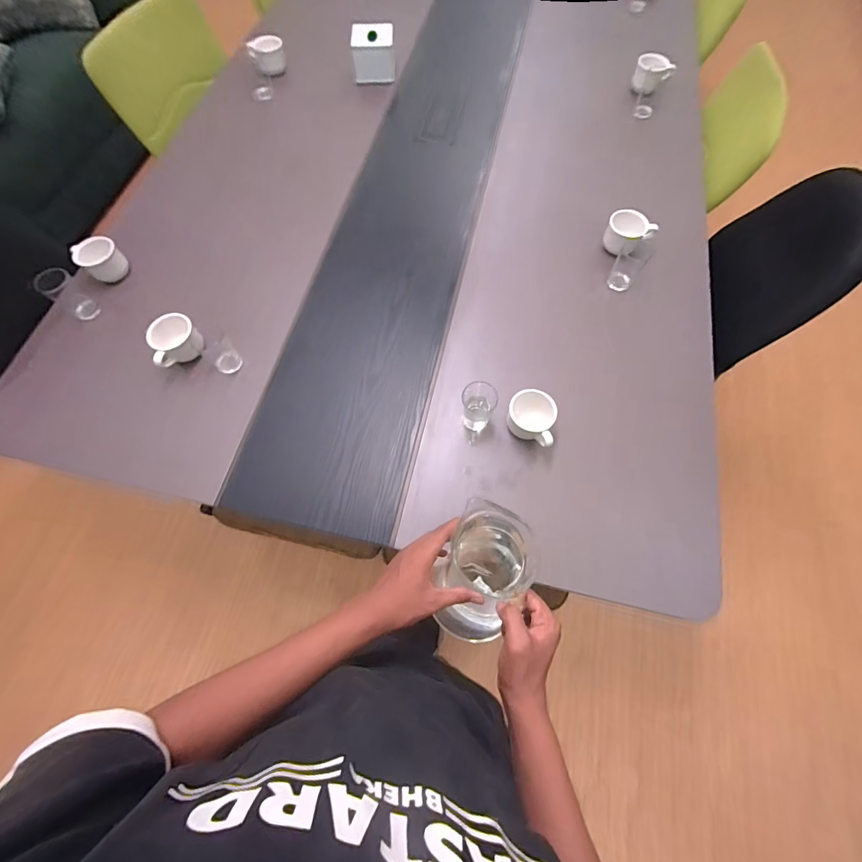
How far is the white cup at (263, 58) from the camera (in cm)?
127.8
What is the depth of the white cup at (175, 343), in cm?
85.1
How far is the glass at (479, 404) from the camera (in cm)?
77.6
